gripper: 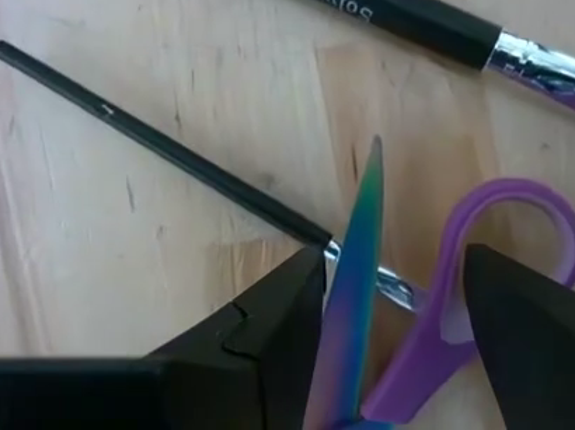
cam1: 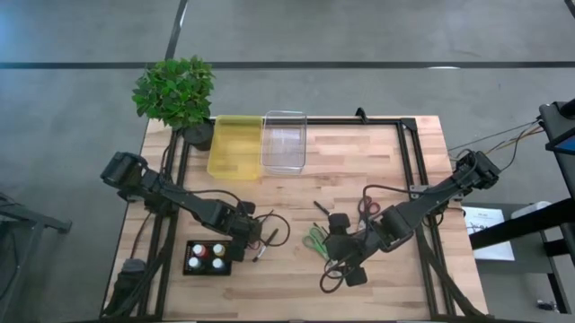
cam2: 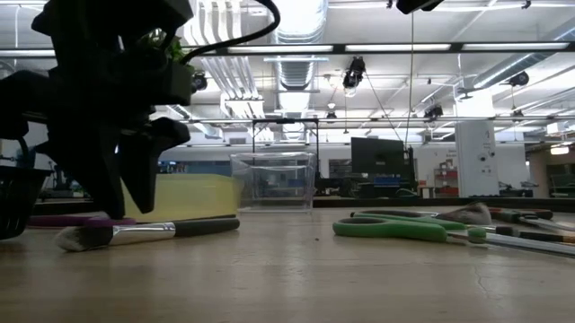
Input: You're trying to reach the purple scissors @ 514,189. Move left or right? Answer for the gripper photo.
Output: right
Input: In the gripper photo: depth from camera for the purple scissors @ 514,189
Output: 11.4 cm
